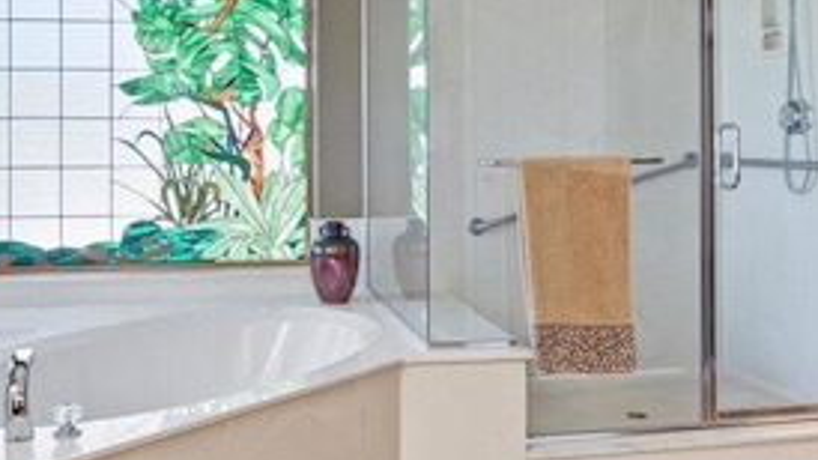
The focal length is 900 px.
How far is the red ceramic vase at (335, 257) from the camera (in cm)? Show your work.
Edges: (334, 219), (334, 305)
Actual size ≈ 31.4 cm
Apparent size = 305 − 219 = 86 px
Distance from the camera = focal length × actual size ÷ apparent size = 900 × 31.4 ÷ 86 = 328.6 cm
